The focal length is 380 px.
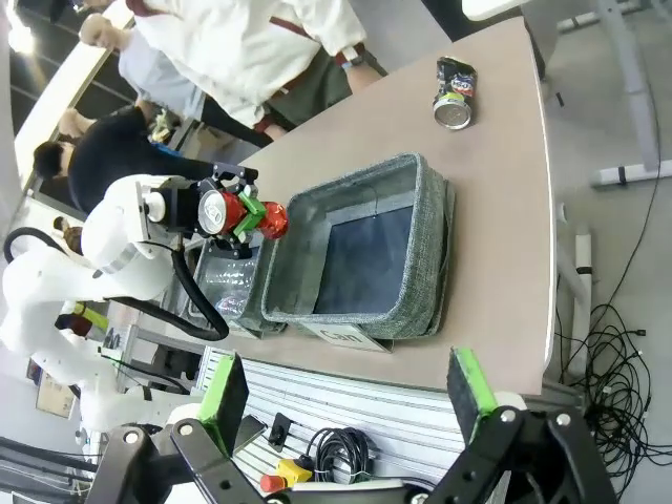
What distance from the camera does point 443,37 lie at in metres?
2.108

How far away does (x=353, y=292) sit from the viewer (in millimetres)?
572

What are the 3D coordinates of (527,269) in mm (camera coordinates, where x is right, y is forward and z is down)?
(212, 388, 11)

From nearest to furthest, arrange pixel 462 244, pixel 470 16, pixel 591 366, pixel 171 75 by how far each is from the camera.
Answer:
pixel 462 244 < pixel 470 16 < pixel 591 366 < pixel 171 75

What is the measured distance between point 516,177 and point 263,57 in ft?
2.393

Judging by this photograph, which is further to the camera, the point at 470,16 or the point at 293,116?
the point at 293,116

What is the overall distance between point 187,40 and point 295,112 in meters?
0.382

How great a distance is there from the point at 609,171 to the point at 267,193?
1.188 metres

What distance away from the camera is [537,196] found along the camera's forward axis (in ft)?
1.332

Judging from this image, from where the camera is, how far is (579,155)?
1276 mm

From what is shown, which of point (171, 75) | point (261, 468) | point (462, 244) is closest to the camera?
point (462, 244)

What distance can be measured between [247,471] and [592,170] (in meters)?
1.547

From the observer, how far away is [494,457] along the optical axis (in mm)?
87

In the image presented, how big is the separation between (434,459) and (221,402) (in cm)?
51.1

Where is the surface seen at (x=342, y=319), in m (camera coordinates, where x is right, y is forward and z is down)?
(0.007, 0.448, 0.071)

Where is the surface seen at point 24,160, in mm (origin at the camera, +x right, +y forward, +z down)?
(-4414, 3952, -1411)

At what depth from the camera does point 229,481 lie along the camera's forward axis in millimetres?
82

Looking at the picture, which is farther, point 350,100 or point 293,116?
point 293,116

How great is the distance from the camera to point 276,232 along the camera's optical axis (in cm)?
51.7

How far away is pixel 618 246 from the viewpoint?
1061 mm

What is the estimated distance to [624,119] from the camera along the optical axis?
1148 mm

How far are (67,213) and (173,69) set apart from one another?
502.5cm

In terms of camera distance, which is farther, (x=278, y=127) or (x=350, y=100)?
(x=278, y=127)
